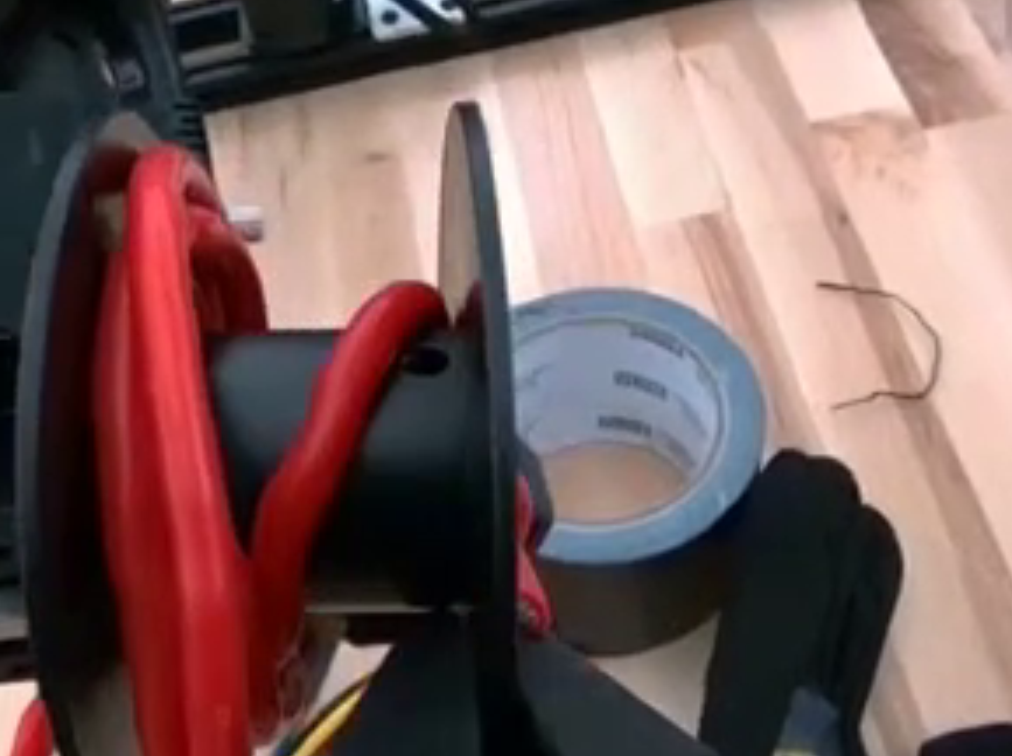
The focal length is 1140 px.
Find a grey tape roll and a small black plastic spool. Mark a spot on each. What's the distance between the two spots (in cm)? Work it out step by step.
Grey tape roll: at (635, 379), depth ~ 40.1 cm
Small black plastic spool: at (418, 530), depth ~ 11.0 cm
Difference in the image plane ~ 10.1 cm
Depth difference = 40.1 - 11.0 = 29.1 cm
Straight-line distance = sqrt(difference in the image plane**2 + depth difference**2) = sqrt(10.1**2 + 29.1**2) = 30.8 cm
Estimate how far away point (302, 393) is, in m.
0.11
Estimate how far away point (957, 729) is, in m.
0.36
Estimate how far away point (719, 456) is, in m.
0.35
